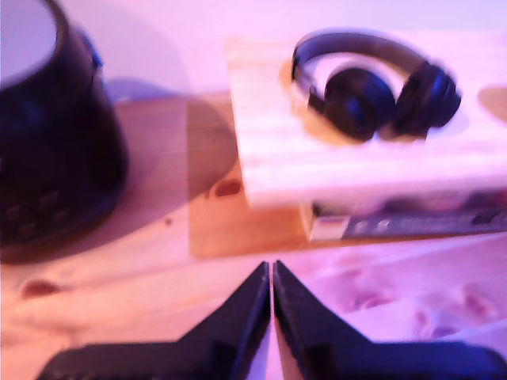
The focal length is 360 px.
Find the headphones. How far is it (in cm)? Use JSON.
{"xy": [375, 88], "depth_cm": 33.1}
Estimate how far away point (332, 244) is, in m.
0.451
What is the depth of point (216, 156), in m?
0.536
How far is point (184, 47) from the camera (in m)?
0.566
